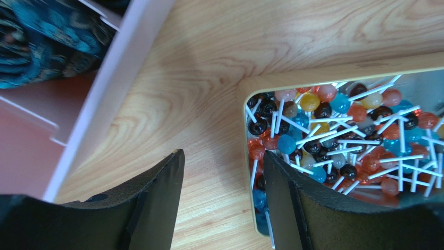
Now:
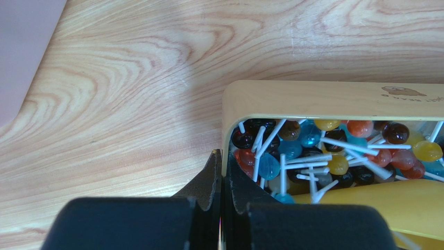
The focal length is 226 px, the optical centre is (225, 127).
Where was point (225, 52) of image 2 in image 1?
[283, 64]
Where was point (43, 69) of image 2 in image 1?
[126, 96]
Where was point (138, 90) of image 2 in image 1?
[208, 105]
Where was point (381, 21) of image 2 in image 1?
[410, 24]
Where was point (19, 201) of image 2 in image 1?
hidden
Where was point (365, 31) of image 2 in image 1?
[398, 34]
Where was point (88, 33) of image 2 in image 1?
[167, 61]
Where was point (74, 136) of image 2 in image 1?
[148, 153]
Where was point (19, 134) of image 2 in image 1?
[99, 157]
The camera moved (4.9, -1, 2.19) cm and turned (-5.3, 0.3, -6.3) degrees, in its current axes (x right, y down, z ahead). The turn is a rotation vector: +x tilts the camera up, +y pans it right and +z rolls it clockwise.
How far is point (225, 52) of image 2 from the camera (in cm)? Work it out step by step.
Match in image 1: (283, 64)
Lens distortion: small
Corrected for the turn = (283, 64) rotated by (5.3, -0.3, 6.3) degrees = (291, 48)
Parallax in x = 291 − 225 = 66 px
Pixels from centre = 291 − 225 = 66 px
Depth = (focal length × move right − pixels from centre × move ahead) / parallax = (226 × 4.9 − 66 × 2.19) / 66 = (1107.4 − 144.54) / 66 = 962.86 / 66 = 14.6 cm
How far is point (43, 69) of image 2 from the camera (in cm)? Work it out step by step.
Match in image 1: (126, 96)
Lens distortion: small
Corrected for the turn = (126, 96) rotated by (5.3, -0.3, 6.3) degrees = (128, 63)
Parallax in x = 128 − 43 = 85 px
Pixels from centre = 128 − 225 = -97 px
Depth = (focal length × move right − pixels from centre × move ahead) / parallax = (226 × 4.9 − (-97) × 2.19) / 85 = (1107.4 − (-212.43)) / 85 = 1319.83 / 85 = 15.5 cm
